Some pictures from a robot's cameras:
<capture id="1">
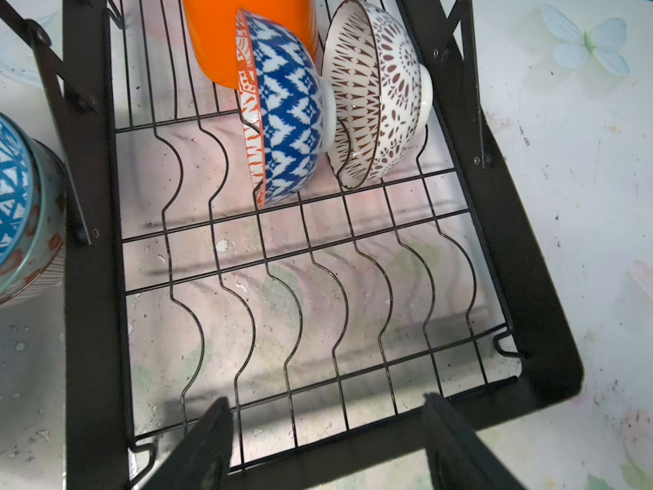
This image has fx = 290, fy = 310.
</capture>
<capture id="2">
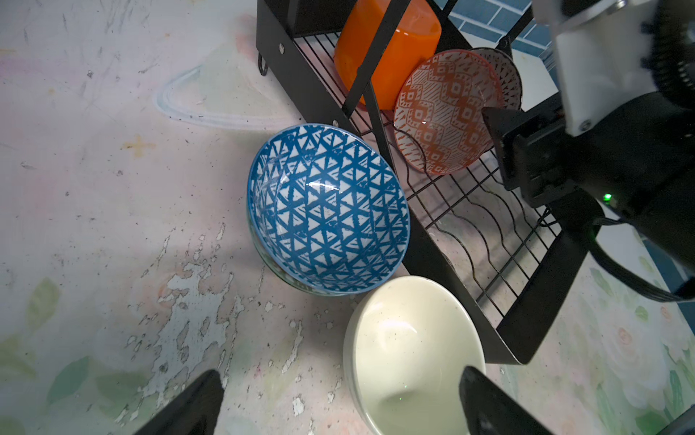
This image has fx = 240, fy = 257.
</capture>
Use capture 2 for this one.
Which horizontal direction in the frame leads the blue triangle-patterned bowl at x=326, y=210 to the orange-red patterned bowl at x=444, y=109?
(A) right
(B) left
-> A
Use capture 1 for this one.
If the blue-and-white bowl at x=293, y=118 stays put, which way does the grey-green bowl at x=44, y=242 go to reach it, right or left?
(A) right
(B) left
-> A
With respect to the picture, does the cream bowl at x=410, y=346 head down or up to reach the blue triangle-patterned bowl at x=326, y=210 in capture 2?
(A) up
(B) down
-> A
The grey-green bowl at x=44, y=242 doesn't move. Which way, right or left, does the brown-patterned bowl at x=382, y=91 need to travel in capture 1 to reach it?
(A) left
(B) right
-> A
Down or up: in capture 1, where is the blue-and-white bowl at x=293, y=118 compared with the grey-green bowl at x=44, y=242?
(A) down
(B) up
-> B
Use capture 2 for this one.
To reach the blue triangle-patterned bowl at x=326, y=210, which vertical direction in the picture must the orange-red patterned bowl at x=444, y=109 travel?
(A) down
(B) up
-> A
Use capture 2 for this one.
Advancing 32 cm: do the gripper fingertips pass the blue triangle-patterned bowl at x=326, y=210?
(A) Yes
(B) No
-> A
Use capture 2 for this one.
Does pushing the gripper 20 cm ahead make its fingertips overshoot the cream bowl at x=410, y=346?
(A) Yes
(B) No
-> A
